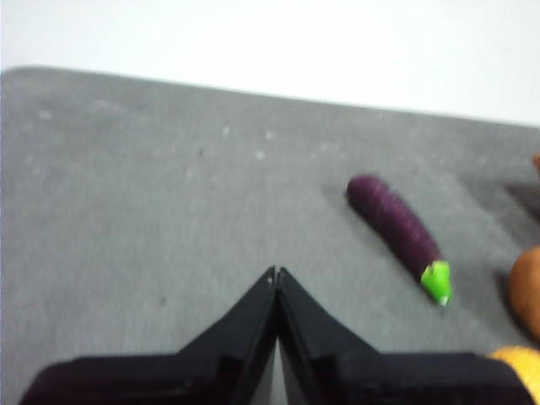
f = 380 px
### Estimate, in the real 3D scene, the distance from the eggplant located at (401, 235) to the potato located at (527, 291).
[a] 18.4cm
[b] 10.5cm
b

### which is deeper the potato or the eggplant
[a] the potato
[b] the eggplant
b

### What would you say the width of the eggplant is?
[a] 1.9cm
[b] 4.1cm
b

